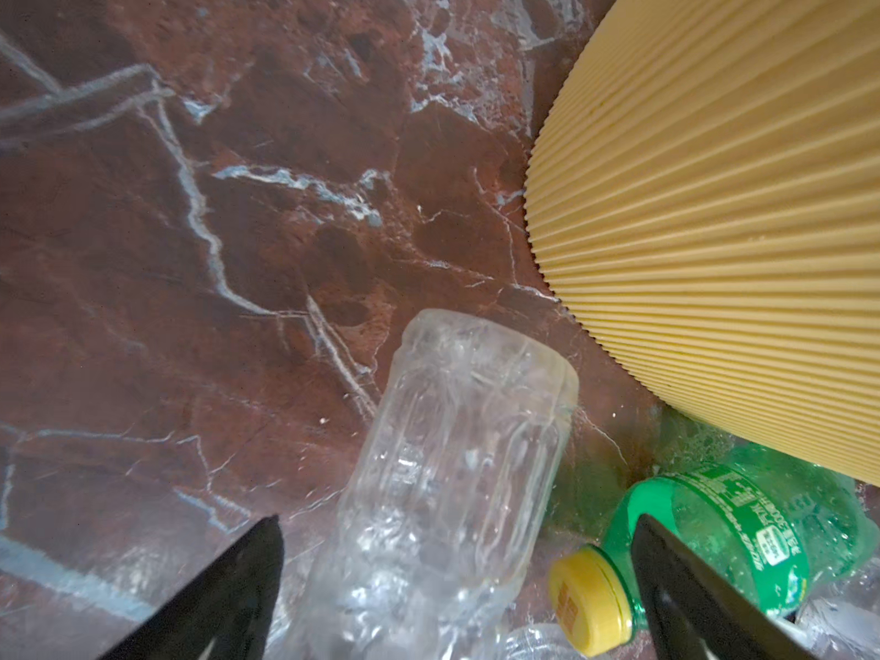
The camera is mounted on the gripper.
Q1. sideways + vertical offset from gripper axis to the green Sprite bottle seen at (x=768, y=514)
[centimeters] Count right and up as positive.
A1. (12.5, -4.0)

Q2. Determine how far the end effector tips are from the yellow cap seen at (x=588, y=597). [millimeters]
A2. 72

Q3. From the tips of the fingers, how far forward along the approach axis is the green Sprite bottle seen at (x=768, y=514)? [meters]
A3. 0.038

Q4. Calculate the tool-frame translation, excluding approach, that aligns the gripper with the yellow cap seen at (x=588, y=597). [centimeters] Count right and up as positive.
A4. (4.8, -5.1)

